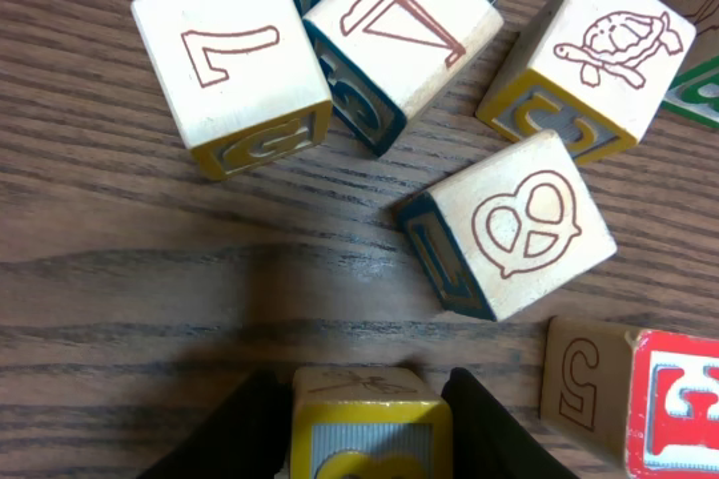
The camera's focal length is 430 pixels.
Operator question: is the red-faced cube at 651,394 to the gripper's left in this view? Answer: No.
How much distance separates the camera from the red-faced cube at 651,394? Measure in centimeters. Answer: About 8.5 cm.
